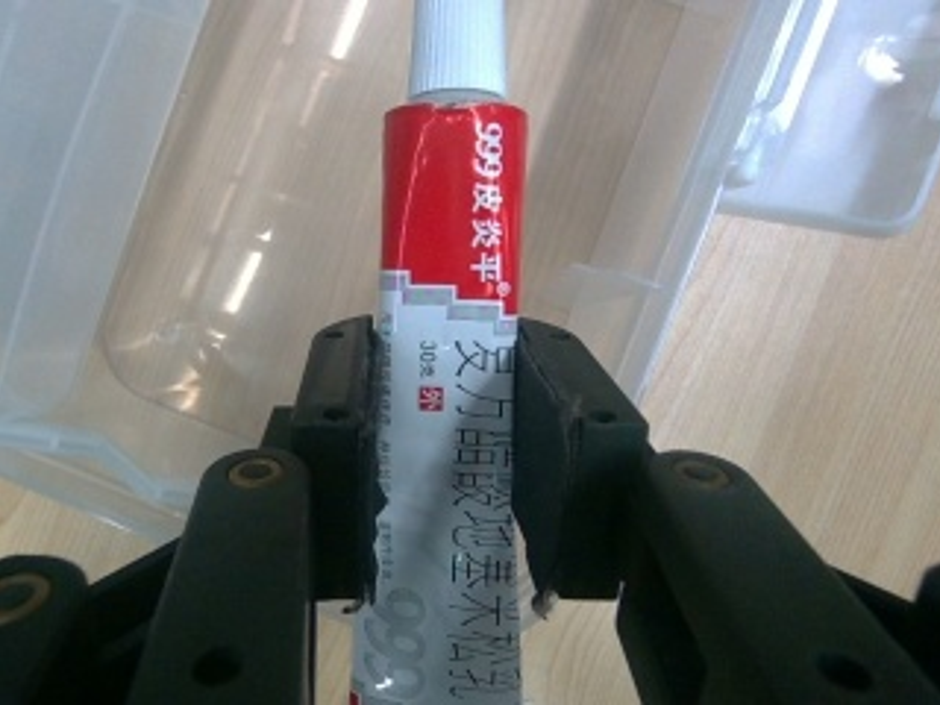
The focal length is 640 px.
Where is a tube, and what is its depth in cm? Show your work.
Pixel: (436, 653)
Opposite edges: (383, 352), (513, 353)
Apparent span = √((513 - 383)² + (353 - 352)²) = 130 px
Real span ≈ 2.0 cm
Distance from the camera = focal length · real span / apparent span = 640 · 2.0 / 130 = 9.8 cm
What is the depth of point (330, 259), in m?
0.255
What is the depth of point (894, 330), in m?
0.229
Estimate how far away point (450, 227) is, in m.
0.094
